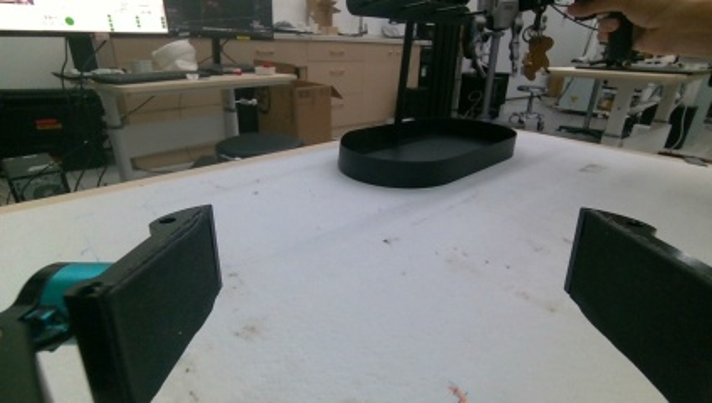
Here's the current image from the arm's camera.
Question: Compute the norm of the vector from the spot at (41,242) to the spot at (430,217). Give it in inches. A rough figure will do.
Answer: 12 in

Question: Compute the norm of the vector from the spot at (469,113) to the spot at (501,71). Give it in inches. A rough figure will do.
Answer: 33 in

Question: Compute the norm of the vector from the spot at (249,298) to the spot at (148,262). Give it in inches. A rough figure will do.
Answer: 6 in

